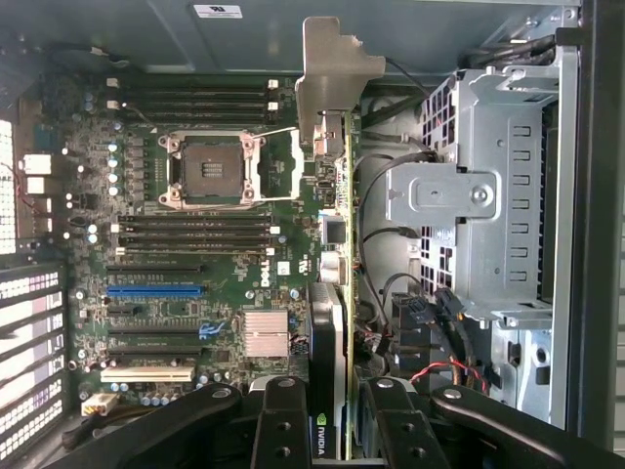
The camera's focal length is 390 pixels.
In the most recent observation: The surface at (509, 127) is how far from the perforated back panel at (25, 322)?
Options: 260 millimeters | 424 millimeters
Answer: 424 millimeters
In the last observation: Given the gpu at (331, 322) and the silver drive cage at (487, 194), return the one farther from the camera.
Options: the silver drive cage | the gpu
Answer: the silver drive cage
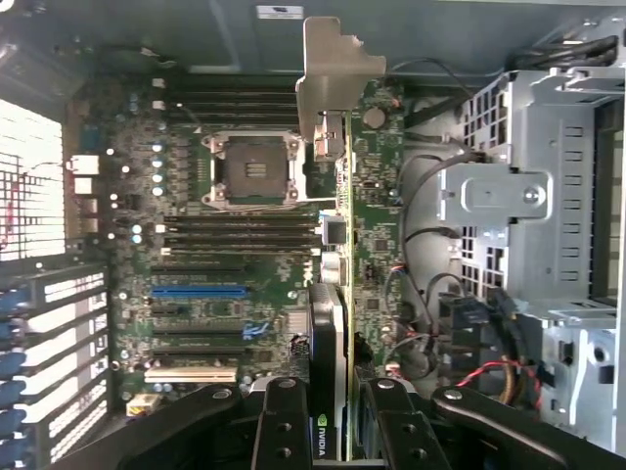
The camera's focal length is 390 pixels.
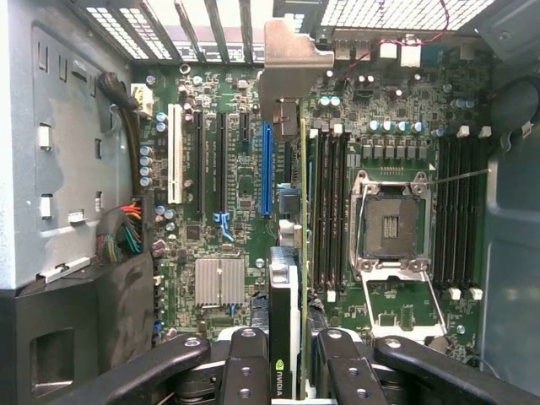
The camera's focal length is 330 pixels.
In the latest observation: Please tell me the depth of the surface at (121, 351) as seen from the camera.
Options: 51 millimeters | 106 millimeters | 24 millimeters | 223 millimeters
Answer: 223 millimeters
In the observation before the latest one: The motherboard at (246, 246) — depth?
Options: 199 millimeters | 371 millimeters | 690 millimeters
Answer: 371 millimeters
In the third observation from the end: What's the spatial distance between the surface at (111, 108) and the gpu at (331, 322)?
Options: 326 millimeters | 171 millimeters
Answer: 326 millimeters
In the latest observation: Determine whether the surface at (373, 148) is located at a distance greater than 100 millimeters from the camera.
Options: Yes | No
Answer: Yes
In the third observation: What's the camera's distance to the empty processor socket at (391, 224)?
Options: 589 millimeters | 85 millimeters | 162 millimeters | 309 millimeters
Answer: 309 millimeters
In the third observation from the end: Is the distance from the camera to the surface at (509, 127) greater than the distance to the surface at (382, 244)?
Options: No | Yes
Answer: No
